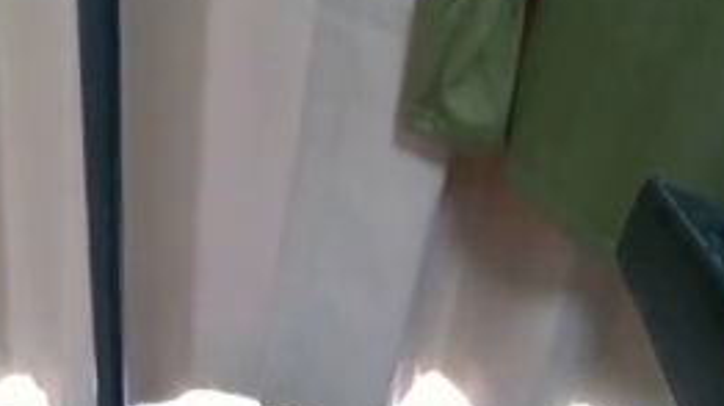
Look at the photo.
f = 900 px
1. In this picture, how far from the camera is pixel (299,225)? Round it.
Pixel (299,225) sits about 30 inches away.
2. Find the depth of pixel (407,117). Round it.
Estimated at 25 inches.
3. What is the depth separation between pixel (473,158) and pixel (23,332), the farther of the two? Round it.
By about 4 inches.
